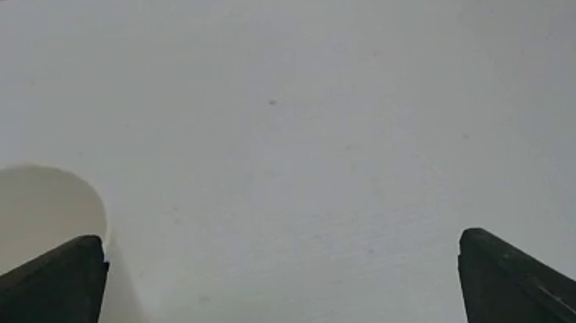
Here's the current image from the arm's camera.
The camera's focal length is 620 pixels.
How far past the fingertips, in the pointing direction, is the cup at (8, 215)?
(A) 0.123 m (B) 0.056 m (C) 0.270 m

B

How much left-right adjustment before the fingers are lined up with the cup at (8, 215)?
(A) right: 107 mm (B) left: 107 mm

B

